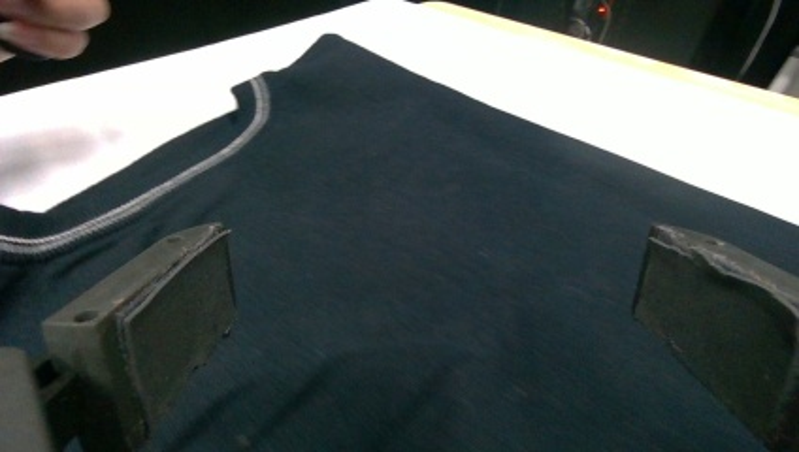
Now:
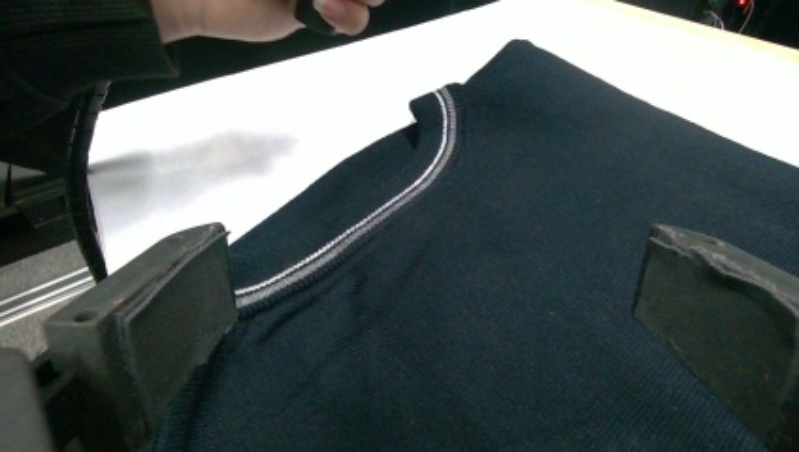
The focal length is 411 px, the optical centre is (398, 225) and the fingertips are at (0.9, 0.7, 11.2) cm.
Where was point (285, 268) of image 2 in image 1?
[87, 220]
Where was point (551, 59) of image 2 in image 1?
[355, 49]
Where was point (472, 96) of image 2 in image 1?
[283, 81]
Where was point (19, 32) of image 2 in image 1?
out of view
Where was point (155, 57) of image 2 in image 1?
out of view
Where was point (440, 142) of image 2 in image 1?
[251, 119]
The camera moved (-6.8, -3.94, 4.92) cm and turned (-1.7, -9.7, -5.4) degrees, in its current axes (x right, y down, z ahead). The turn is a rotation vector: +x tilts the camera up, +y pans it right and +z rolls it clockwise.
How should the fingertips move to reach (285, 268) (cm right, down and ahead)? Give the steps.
Same point in image 1: (87, 220)
Lens distortion: small
Corrected for the turn = (87, 220) rotated by (1.7, 9.7, 5.4) degrees = (186, 186)
Disparity in x = 186 − 285 = -99 px
Pixels from centre = 186 − 398 = -212 px
Depth = (focal length × move right − pixels from centre × move ahead) ÷ disparity = (411 × (-6.8) − (-212) × 4.92) ÷ (-99) = (-2794.8 − (-1043.04)) ÷ (-99) = -1751.76 ÷ (-99) = 17.7 cm
Right of the camera = (x − centre x) × depth ÷ focal length = (285 − 398) × 17.7 ÷ 411 = -4.9 cm
Down from the camera = (y − centre y) × depth ÷ focal length = (268 − 225) × 17.7 ÷ 411 = 1.9 cm
From the fingertips = (right, down, depth) − fingertips = (-4.9, 1.9, 17.7) − (0.9, 0.7, 11.2) = (-5.8, 1.2, 6.5) cm
Is that point where the fingertips would close? no
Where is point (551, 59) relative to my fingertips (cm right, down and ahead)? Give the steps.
Same point in image 1: (355, 49)
Lens distortion: small
Corrected for the turn = (355, 49) rotated by (1.7, 9.7, 5.4) degrees = (442, 34)
Disparity in x = 442 − 551 = -109 px
Pixels from centre = 442 − 398 = 44 px
Depth = (focal length × move right − pixels from centre × move ahead) ÷ disparity = (411 × (-6.8) − 44 × 4.92) ÷ (-109) = (-2794.8 − 216.48) ÷ (-109) = -3011.28 ÷ (-109) = 27.6 cm
Right of the camera ≈ 10.3 cm
Down from the camera ≈ -11.3 cm
From the fingertips = (right, down, depth) − fingertips = (10.3, -11.3, 27.6) − (0.9, 0.7, 11.2) = (9.4, -12.0, 16.4) cm
Is that point where the fingertips would close? no
